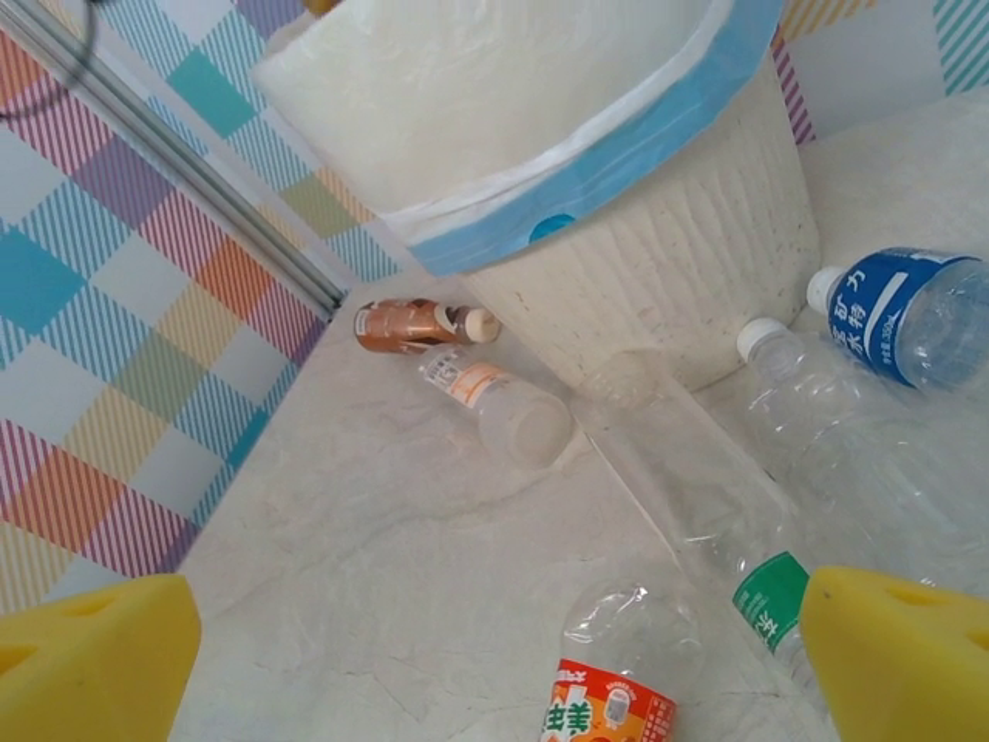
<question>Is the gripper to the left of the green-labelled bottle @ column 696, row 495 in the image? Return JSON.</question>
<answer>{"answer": true}</answer>
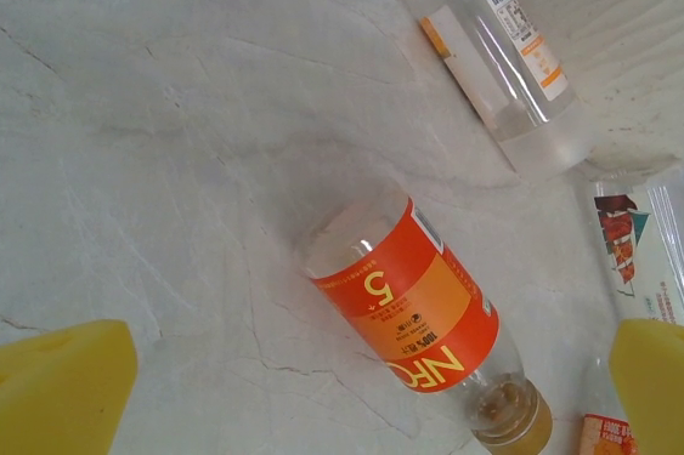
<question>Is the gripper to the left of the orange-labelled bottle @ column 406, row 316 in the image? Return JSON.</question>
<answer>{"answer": true}</answer>
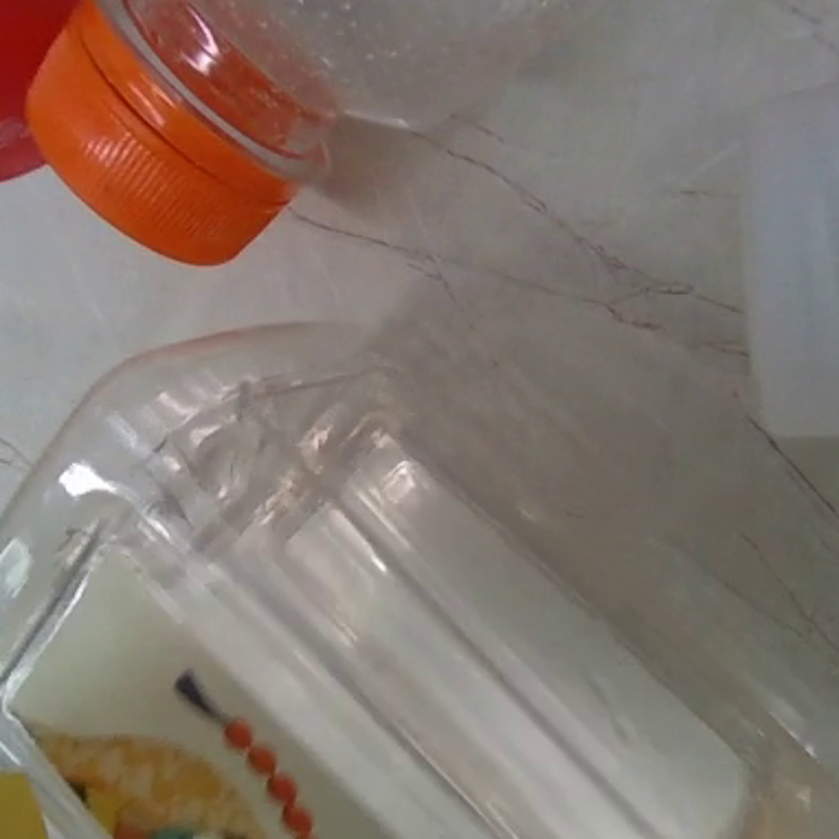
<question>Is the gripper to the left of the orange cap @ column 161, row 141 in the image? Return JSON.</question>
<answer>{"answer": false}</answer>
